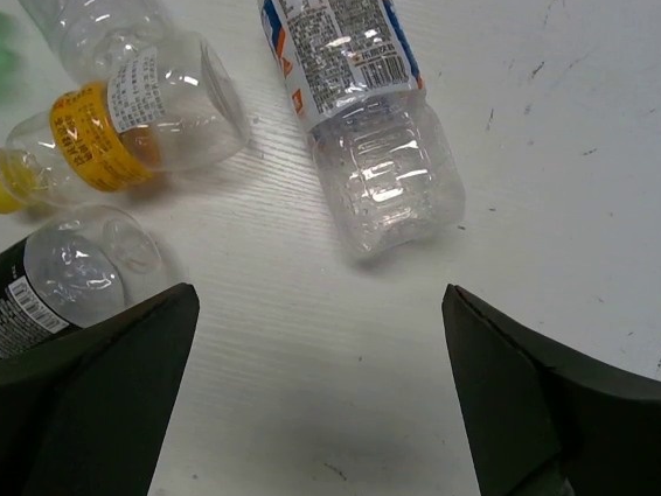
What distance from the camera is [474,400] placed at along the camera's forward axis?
0.387ft

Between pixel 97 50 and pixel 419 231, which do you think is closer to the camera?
pixel 419 231

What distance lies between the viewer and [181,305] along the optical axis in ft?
0.45

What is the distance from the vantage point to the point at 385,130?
0.701 feet

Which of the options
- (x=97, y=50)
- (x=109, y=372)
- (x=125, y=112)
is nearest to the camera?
(x=109, y=372)

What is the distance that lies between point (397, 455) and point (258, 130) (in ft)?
0.69

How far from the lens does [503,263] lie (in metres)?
0.27

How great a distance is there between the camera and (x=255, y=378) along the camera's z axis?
10.63 inches

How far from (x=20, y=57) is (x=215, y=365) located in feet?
0.73

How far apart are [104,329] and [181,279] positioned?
0.575 feet

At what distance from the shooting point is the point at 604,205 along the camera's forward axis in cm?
27.5

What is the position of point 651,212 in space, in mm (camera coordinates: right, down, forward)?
(197, -22, 275)

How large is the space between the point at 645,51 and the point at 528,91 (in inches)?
3.14

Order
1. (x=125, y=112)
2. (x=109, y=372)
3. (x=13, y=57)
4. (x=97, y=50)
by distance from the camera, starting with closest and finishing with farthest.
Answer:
(x=109, y=372), (x=125, y=112), (x=97, y=50), (x=13, y=57)

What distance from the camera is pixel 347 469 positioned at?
26.7 centimetres

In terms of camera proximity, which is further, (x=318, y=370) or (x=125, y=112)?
(x=318, y=370)

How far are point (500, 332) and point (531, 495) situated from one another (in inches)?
1.29

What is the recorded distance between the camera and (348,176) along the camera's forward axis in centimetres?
21.5

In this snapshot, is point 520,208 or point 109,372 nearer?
point 109,372

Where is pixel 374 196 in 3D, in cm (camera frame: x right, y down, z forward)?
(2.1, -2.4, 21.4)

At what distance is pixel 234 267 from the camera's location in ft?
0.90

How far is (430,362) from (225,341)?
0.399ft

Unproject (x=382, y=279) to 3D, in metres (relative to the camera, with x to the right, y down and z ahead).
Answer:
(0.031, 0.019, 0.273)
